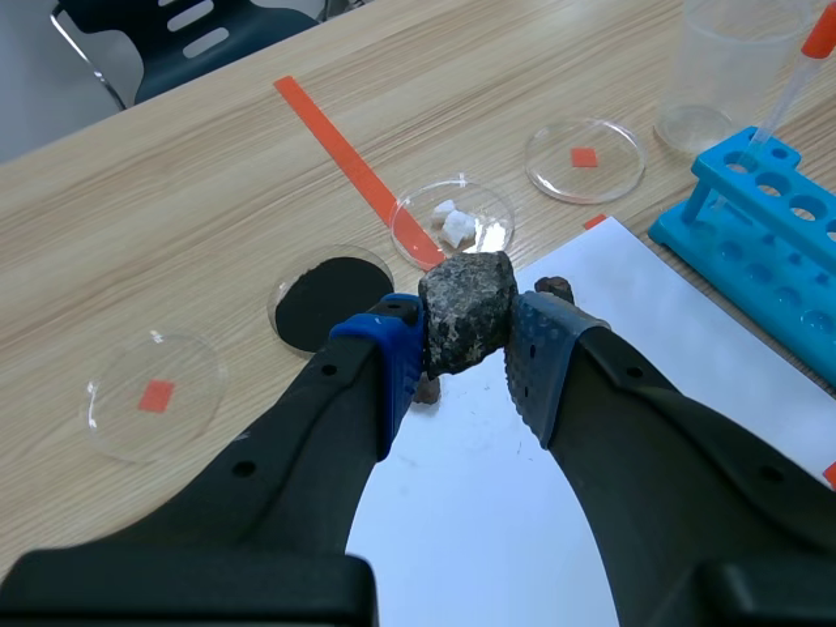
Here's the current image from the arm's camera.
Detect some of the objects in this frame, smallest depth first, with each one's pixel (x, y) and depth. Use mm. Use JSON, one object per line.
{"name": "white paper sheet", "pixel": [465, 521], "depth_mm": 265}
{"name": "clear plastic cup", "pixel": [729, 56], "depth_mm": 321}
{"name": "blue test tube rack", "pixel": [763, 235], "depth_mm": 322}
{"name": "clear petri dish", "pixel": [157, 392], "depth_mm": 324}
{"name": "clear petri dish", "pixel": [327, 286], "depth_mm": 347}
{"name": "white chunk", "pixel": [459, 227], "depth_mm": 356}
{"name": "white chunk", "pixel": [440, 212], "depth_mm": 367}
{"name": "clear petri dish", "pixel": [493, 214], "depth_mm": 375}
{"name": "clear petri dish", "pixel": [587, 161], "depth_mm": 394}

